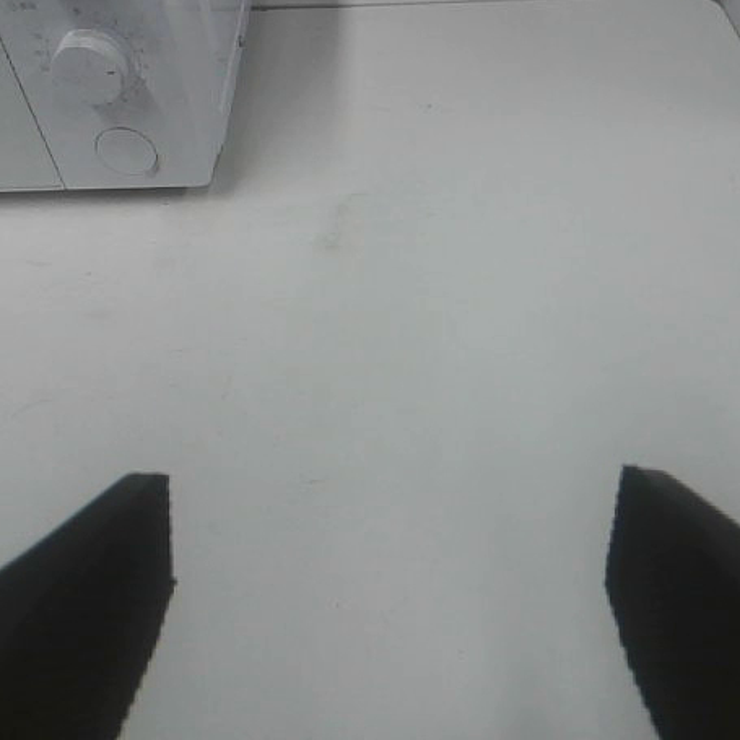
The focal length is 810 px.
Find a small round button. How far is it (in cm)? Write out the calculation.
Pixel: (124, 150)
Edge pixels: (96, 151), (155, 151)
Apparent size = 155 - 96 = 59 px
Physical size ≈ 3.5 cm
Distance = focal length * physical size / apparent size = 810 * 3.5 / 59 = 48.1 cm
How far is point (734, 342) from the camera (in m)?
0.448
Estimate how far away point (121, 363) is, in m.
0.449
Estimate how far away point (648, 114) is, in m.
0.583
